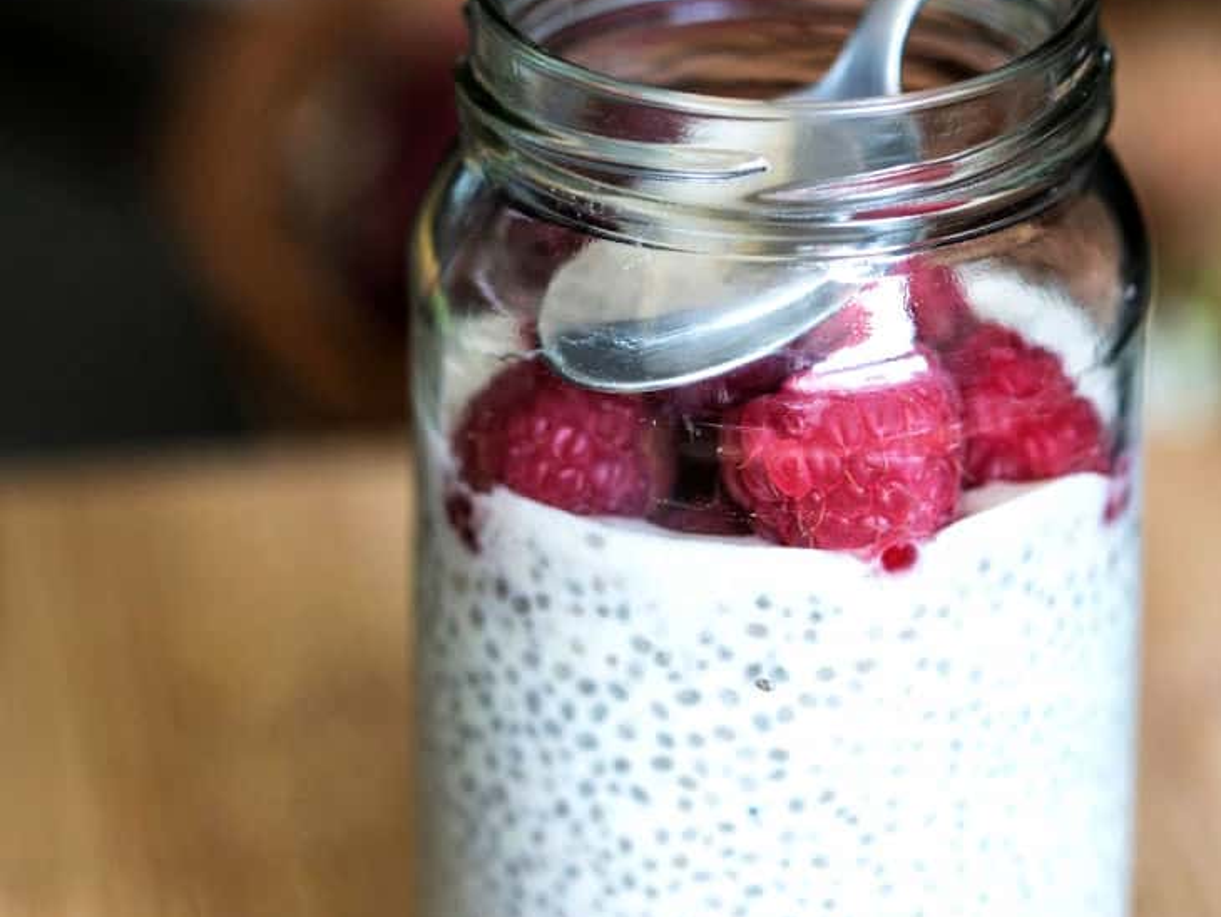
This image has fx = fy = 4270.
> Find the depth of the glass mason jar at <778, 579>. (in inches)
About 15.7 inches from the camera.
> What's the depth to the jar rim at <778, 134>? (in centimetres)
Its depth is about 39.1 centimetres.
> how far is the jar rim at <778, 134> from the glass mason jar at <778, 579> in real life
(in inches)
roughly 1.6 inches
